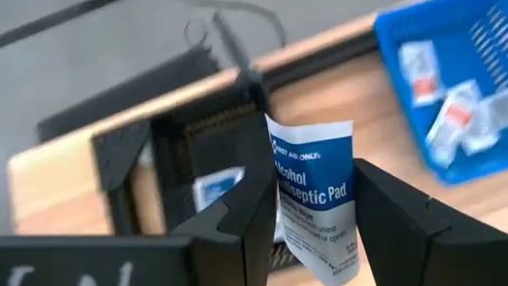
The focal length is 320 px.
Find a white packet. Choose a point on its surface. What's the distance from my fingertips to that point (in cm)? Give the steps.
Where the fingertips would meet: pixel (316, 175), depth ≈ 11.0 cm
White packet: pixel (417, 53), depth ≈ 30.9 cm
Ahead = object depth - fingertip depth = 30.9 - 11.0 = 19.9 cm
Right of the fingertips ≈ 11.8 cm
Down from the fingertips ≈ -8.5 cm
Total distance = sqrt(ahead^2 + right^2 + down^2) = sqrt(19.9^2 + 11.8^2 + (-8.5)^2) = 24.6 cm
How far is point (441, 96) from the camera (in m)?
0.30
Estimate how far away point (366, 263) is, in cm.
27.6
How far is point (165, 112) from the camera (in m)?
0.28
